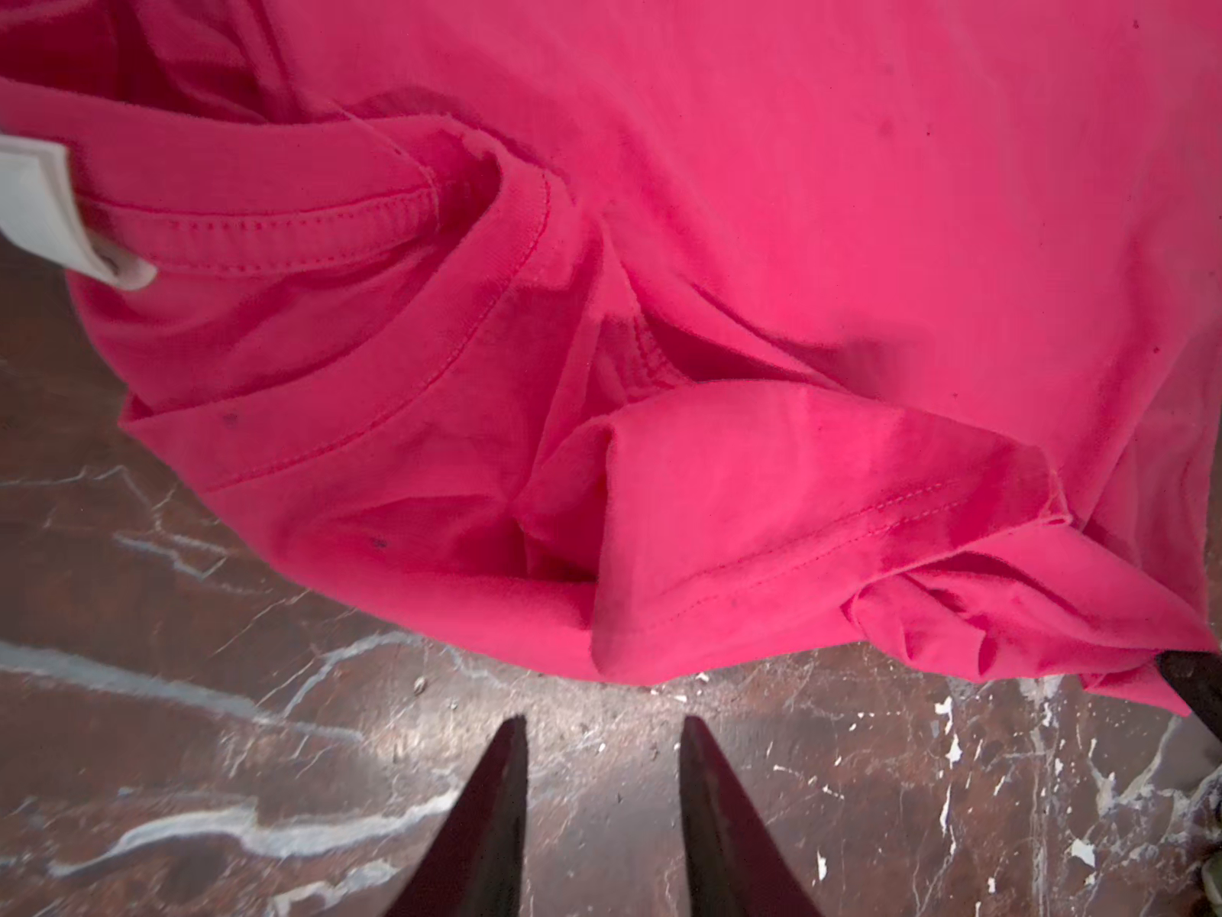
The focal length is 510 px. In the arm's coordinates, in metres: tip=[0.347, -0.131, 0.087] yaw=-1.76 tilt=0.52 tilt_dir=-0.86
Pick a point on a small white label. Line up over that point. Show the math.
Small white label: at (12, 173)
Going straight down, the gripper lands at: (515, 608)
Error right in the picture ≈ -0.096 m
Error up in the picture ≈ 0.098 m
Picture right, in the arm's axes = (cos(yaw), sin(yaw)) = (cos(-1.76), sin(-1.76)) = (-0.188, -0.982)
Picture up, in the arm's axes = (-sin(yaw), cos(yaw)) = (0.982, -0.188)
Move = error right · picture right + error up · picture up = -0.096 · (-0.188, -0.982) + 0.098 · (0.982, -0.188) = (0.114, 0.076) m
Goal = tip + move = (0.347, -0.131) + (0.114, 0.076) = (0.461, -0.055) m
Length of the move = √(0.114² + 0.076²) = 0.137 m
Lined up already (within 0.02 m)? 0.137 ≥ 0.02, so no
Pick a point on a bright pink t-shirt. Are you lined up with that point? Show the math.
Bright pink t-shirt: at (659, 338)
Going straight down, the gripper lands at: (515, 608)
Error right in the picture ≈ 0.045 m
Error up in the picture ≈ 0.082 m
Picture right, in the arm's axes = (cos(yaw), sin(yaw)) = (cos(-1.76), sin(-1.76)) = (-0.188, -0.982)
Picture up, in the arm's axes = (-sin(yaw), cos(yaw)) = (0.982, -0.188)
Move = error right · picture right + error up · picture up = 0.045 · (-0.188, -0.982) + 0.082 · (0.982, -0.188) = (0.072, -0.060) m
Goal = tip + move = (0.347, -0.131) + (0.072, -0.060) = (0.419, -0.191) m
Length of the move = √(0.072² + (-0.060)²) = 0.094 m
Lined up (within 0.02 m)? 0.094 ≥ 0.02, so no
